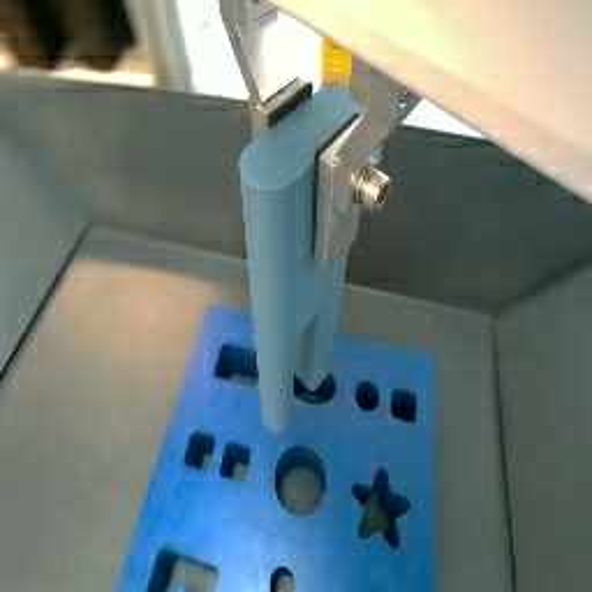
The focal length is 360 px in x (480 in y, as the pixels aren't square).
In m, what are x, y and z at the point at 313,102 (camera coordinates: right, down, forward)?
(0.009, -0.052, 0.130)

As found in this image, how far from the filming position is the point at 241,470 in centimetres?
33.8

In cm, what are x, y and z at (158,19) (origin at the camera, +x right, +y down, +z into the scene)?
(-14.3, -22.6, 38.9)

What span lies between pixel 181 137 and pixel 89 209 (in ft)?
0.615

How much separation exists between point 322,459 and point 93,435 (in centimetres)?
23.9

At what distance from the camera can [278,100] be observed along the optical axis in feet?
0.406

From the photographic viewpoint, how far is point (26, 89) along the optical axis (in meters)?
0.399

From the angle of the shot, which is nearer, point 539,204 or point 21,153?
point 539,204

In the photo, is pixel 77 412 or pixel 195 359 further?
pixel 77 412

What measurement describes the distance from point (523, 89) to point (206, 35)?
472 mm

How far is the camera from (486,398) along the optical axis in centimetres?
37.6

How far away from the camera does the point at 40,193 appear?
0.464 meters

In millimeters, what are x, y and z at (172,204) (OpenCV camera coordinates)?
(-145, -84, 444)

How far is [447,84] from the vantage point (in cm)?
6.9

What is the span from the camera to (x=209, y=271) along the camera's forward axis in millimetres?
460

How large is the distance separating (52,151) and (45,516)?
31.8 centimetres

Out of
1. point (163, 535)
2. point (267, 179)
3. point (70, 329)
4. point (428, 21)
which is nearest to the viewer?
point (428, 21)

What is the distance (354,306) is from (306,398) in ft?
0.361

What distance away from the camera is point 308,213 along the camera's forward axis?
0.128 metres

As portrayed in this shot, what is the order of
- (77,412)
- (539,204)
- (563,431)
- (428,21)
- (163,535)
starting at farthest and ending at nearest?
1. (77,412)
2. (539,204)
3. (563,431)
4. (163,535)
5. (428,21)

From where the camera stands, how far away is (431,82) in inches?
2.77

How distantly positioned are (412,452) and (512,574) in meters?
0.117

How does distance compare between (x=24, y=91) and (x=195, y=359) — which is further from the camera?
(x=24, y=91)
